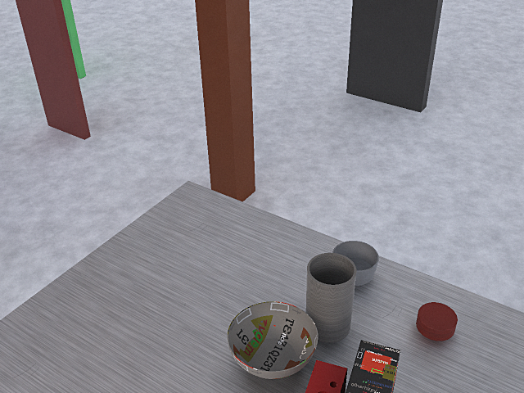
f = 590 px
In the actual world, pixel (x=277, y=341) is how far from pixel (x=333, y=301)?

approx. 9.7 centimetres

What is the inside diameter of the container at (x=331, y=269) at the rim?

approx. 5.3 centimetres

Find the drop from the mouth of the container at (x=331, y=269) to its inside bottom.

approx. 9.1 centimetres

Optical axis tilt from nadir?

approx. 54 degrees

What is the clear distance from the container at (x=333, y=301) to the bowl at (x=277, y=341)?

approx. 0.6 centimetres

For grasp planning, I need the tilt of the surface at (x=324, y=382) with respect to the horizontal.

approx. 0 degrees

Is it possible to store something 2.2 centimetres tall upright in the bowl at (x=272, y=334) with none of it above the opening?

yes

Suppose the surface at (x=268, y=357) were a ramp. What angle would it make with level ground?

approx. 0 degrees

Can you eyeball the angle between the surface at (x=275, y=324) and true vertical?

approx. 40 degrees

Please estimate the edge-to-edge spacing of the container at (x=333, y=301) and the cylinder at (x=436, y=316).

approx. 8.3 centimetres

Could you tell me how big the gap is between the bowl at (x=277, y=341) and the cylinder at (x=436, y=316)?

approx. 13.6 centimetres

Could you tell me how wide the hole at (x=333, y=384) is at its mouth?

approx. 0.8 centimetres

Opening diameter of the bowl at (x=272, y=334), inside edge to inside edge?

approx. 10.4 centimetres

